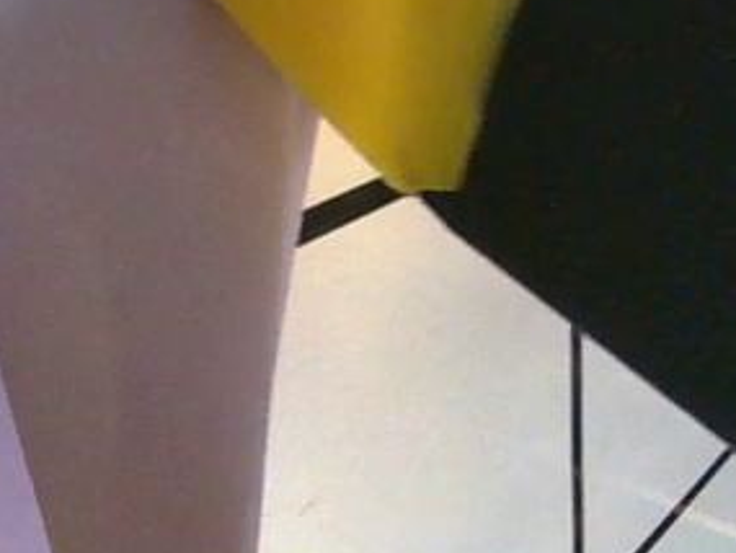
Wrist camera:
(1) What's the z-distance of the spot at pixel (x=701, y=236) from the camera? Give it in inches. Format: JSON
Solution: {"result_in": 2.9}
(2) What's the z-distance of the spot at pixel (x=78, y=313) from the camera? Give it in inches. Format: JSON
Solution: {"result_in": 3.7}
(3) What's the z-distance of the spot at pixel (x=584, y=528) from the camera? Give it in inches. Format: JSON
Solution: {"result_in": 7.6}
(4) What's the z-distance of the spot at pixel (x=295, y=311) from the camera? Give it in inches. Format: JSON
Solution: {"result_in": 4.6}
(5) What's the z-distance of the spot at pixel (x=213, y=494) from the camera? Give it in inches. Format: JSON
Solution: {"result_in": 4.5}
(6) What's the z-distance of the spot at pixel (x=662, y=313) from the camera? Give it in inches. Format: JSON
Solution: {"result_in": 3.0}
